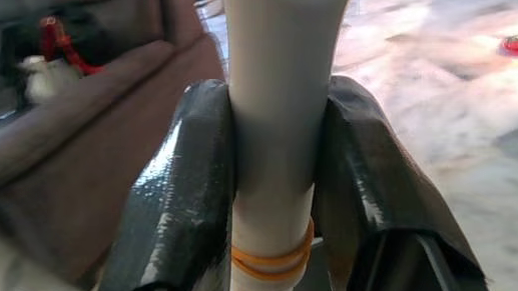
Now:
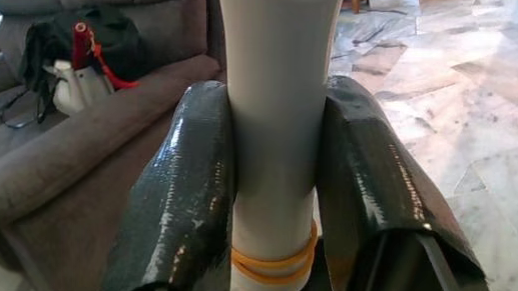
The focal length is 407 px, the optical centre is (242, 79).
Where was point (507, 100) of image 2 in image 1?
[428, 61]
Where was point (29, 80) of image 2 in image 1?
[5, 76]
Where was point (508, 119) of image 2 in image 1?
[428, 76]
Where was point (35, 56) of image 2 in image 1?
[10, 54]
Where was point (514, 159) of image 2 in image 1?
[429, 107]
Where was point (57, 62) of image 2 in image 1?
[30, 58]
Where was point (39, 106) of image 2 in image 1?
[17, 98]
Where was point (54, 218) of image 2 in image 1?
[41, 180]
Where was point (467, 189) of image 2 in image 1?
hidden
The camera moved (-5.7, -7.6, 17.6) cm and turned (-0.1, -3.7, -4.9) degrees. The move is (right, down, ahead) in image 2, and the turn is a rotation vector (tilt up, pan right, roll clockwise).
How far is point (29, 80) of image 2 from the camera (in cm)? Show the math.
Same point in image 1: (5, 76)
Lens distortion: small
Corrected for the turn = (5, 76) rotated by (0.1, 3.7, 4.9) degrees = (40, 57)
Shift in y = 57 - 80 = -23 px
Pixels from centre = 57 - 79 = -22 px
Depth = (focal length * move down - pixels from centre * move ahead) / shift = (407 * (-7.6) - (-22) * 17.6) / (-23) = (-3093.2 - (-387.2)) / (-23) = -2706 / (-23) = 117.7 cm
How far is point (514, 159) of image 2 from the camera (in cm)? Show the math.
Same point in image 1: (429, 107)
Lens distortion: small
Corrected for the turn = (429, 107) rotated by (0.1, 3.7, 4.9) degrees = (459, 125)
Shift in x = 459 - 514 = -55 px
Pixels from centre = 459 - 242 = 217 px
Depth = (focal length * move right - pixels from centre * move ahead) / shift = (407 * (-5.7) - 217 * 17.6) / (-55) = (-2319.9 - 3819.2) / (-55) = -6139.1 / (-55) = 111.6 cm
